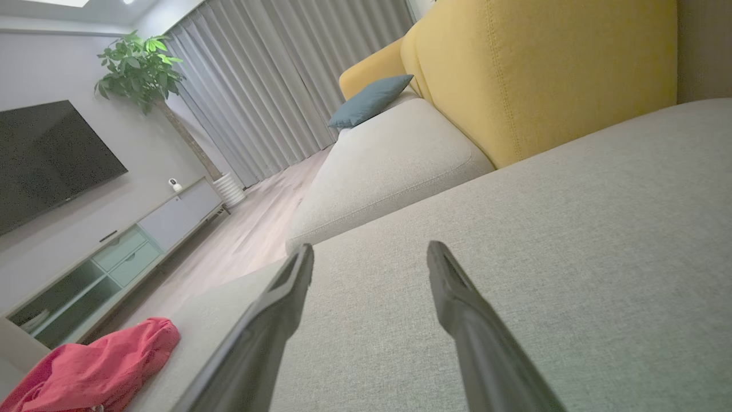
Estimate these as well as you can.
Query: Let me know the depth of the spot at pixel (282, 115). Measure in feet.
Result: approx. 12.1ft
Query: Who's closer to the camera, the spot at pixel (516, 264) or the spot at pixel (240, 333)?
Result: the spot at pixel (240, 333)
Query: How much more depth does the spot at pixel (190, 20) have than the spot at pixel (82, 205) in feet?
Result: approx. 3.4ft
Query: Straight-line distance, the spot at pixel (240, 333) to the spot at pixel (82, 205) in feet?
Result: approx. 10.1ft
